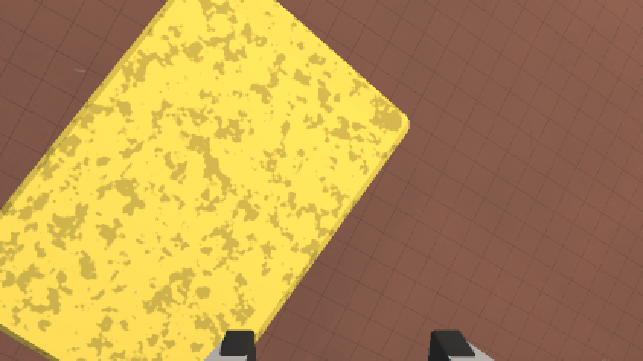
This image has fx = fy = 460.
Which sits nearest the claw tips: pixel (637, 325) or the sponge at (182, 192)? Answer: The sponge at (182, 192)
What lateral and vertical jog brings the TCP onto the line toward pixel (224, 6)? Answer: Left: 0.030 m and up: 0.080 m
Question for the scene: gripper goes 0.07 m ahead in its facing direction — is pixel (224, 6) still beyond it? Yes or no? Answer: No
